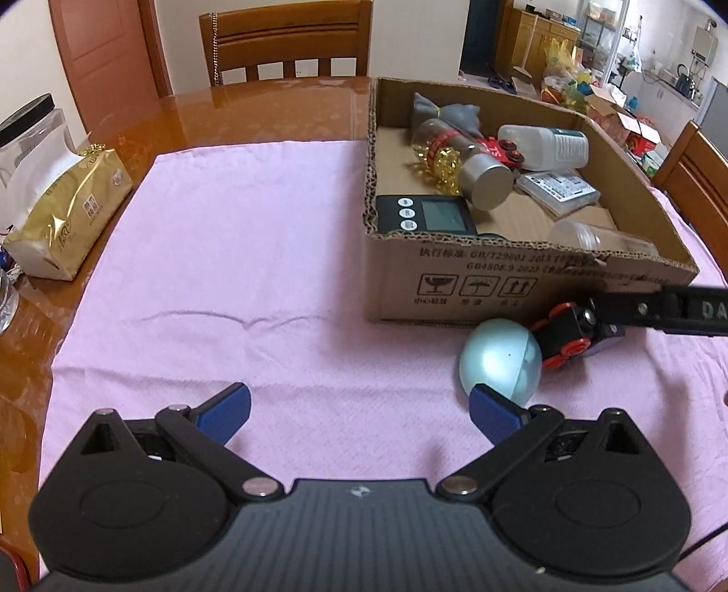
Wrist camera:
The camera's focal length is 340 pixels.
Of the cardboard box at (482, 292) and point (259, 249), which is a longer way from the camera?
point (259, 249)
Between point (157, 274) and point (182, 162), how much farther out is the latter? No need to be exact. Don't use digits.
nine centimetres
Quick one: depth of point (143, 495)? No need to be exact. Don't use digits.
five centimetres
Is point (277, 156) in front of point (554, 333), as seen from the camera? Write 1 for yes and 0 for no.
0
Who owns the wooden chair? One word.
I can't tell who owns it from the photo.
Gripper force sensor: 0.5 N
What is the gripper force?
The gripper force is 0.5 N.
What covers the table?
A pale pink cloth
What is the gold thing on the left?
It is a soft pack of tissues with one sticking out.
